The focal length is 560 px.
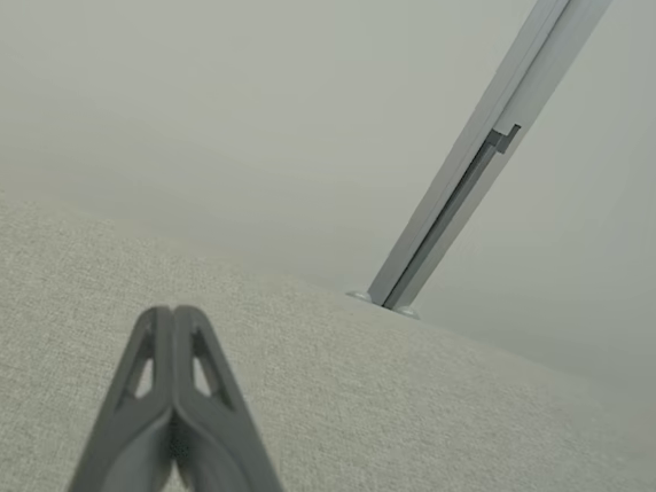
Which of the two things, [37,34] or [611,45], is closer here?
[37,34]

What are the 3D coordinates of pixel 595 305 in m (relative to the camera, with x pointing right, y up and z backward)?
(0.350, -0.082, -0.854)

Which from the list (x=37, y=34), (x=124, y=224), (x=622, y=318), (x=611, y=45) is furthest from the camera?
(x=622, y=318)

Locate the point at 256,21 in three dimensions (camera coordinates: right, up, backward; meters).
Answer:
(-0.082, 0.255, -0.654)

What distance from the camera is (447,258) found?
2.657 feet

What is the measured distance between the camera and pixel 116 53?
652 millimetres

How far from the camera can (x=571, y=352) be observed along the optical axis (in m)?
0.89

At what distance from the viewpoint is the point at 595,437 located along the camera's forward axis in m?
0.44

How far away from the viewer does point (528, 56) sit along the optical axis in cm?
70.1

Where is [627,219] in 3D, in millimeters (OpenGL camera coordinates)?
(361, 30, -800)

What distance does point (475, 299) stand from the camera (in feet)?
2.76

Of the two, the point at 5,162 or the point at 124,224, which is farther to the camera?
the point at 5,162

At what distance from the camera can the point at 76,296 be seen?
0.31 metres

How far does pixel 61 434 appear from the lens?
0.22 m

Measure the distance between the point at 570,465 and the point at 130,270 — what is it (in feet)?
1.00

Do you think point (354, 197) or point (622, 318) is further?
point (622, 318)

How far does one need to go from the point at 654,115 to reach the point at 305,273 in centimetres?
43.5

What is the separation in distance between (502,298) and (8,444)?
2.399 ft

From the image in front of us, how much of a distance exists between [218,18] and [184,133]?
0.454 ft

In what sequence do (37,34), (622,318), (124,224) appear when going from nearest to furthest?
1. (124,224)
2. (37,34)
3. (622,318)

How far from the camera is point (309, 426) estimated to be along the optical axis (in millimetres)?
300

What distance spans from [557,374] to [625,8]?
0.41 metres

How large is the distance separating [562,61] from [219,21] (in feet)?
1.25
